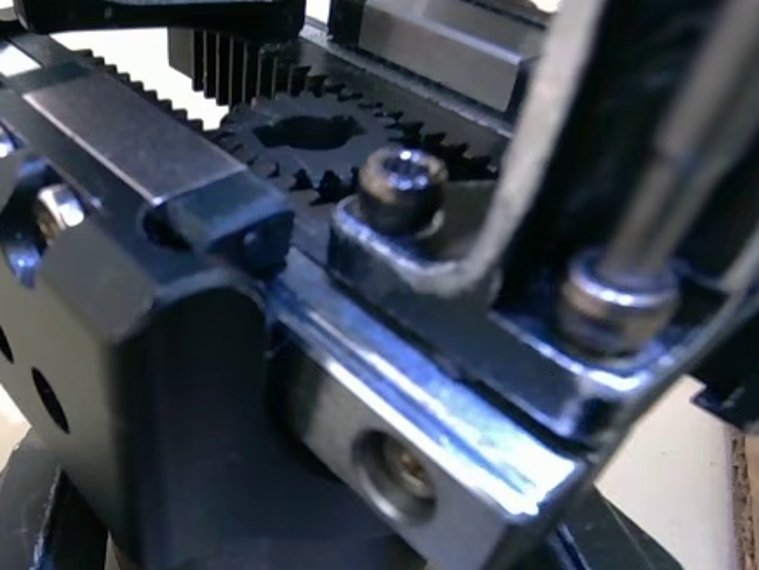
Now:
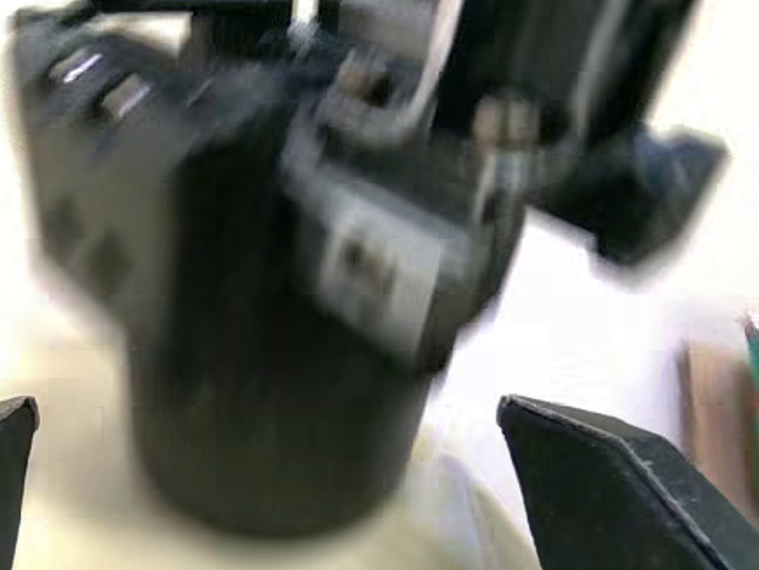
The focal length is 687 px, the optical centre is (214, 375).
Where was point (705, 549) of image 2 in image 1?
on the gripper
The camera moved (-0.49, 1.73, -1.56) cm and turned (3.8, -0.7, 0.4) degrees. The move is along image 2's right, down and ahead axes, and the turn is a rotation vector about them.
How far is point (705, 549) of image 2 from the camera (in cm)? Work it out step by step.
Same point in image 1: it moves with the camera, so can't triangulate
Estimated depth ≈ 6.1 cm
